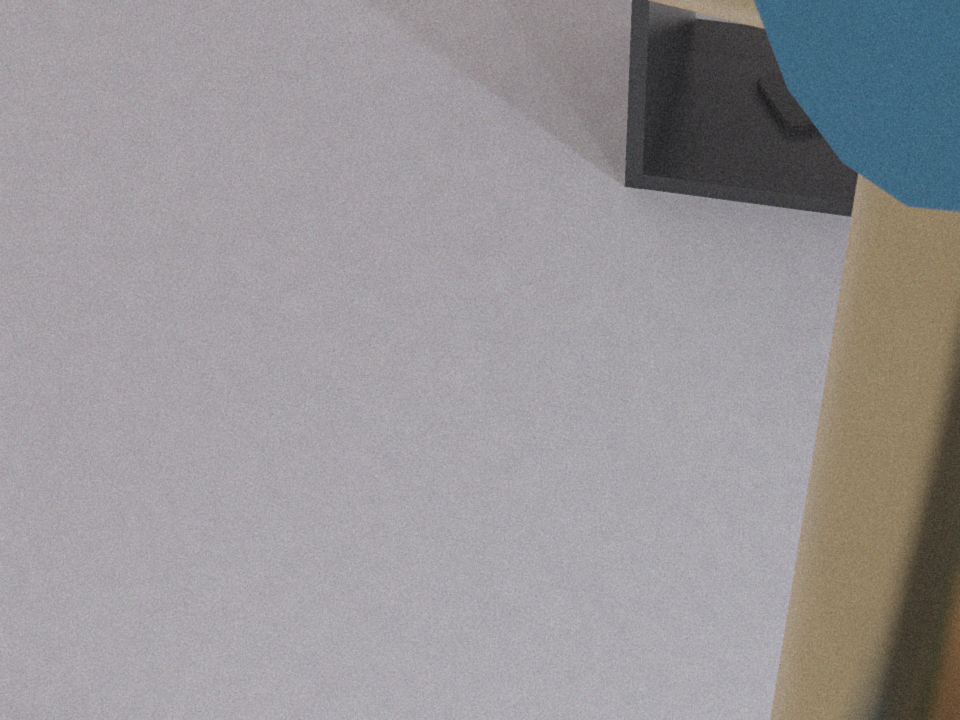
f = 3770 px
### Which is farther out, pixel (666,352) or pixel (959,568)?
pixel (666,352)

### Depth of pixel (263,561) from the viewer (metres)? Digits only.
2.53

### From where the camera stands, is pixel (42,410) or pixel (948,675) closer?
pixel (948,675)

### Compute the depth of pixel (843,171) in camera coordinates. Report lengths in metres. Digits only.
2.88

